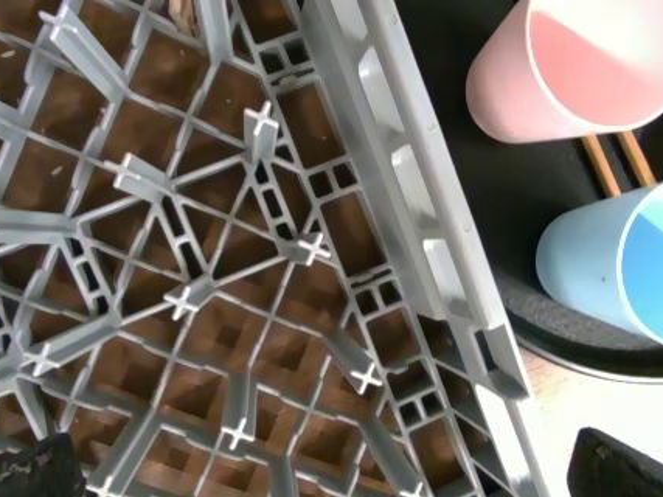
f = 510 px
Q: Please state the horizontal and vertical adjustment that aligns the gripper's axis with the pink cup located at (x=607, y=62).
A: 13cm to the right and 6cm up
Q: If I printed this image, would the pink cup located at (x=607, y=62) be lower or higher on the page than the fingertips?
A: higher
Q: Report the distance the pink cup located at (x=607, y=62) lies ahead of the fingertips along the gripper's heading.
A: 18cm
